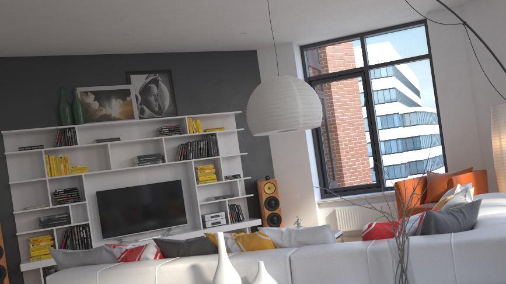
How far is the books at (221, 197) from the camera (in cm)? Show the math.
Edge pixels: (206, 199), (235, 195)
True size ≈ 41.4 cm
Size in the image = √((235 − 206)² + (199 − 195)²) = 29 px
Focal length ≈ 520 px
Depth = focal length × true size ÷ size in the image = 520 × 41.4 ÷ 29 = 742.3 cm
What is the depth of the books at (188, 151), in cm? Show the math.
Edge pixels: (189, 141), (187, 160)
True size ≈ 25.2 cm
Size in the image = √((189 − 187)² + (160 − 141)²) = 19 px
Depth = focal length × true size ÷ size in the image = 520 × 25.2 ÷ 19 = 689.7 cm
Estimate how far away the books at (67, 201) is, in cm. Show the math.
Edge pixels: (56, 203), (80, 199)
True size ≈ 30.2 cm
Size in the image = √((80 − 56)² + (203 − 199)²) = 24 px
Depth = focal length × true size ÷ size in the image = 520 × 30.2 ÷ 24 = 654.3 cm
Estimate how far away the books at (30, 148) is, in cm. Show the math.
Edge pixels: (18, 149), (44, 146)
True size ≈ 31.6 cm
Size in the image = √((44 − 18)² + (149 − 146)²) = 26 px
Depth = focal length × true size ÷ size in the image = 520 × 31.6 ÷ 26 = 632.0 cm
